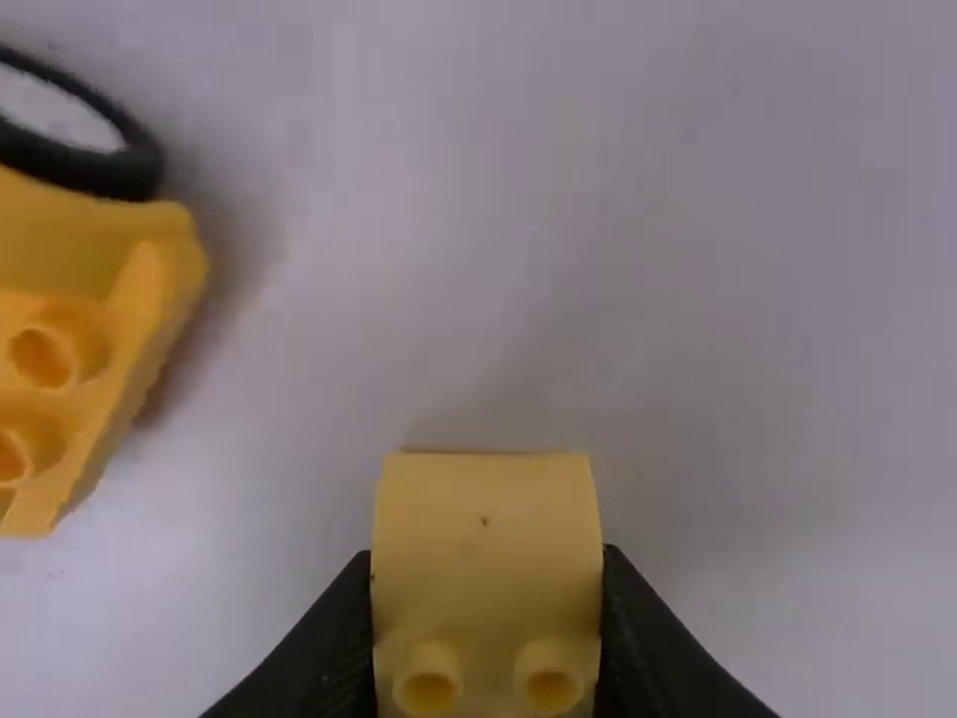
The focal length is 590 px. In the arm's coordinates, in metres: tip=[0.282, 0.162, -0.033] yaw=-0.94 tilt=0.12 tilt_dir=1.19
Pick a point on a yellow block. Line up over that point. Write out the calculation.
Yellow block: at (486, 540)
Where the gripper would land: (484, 581)
Gap right in the image: about 0.002 m
Gap up in the image: about 0.016 m
Image right, in the arm's axes = (cos(yaw), sin(yaw)) = (cos(-0.94), sin(-0.94)) = (0.590, -0.808)
Image up, in the arm's axes = (-sin(yaw), cos(yaw)) = (0.808, 0.590)
Move = gap right * image right + gap up * image up = 0.002 * (0.590, -0.808) + 0.016 * (0.808, 0.590) = (0.014, 0.008) m
Target = tip + move = (0.282, 0.162) + (0.014, 0.008) = (0.296, 0.170) m
Length of the move = sqrt(0.014^2 + 0.008^2) = 0.016 m
Lined up before the move (within 0.02 m)? 0.016 < 0.02, so yes
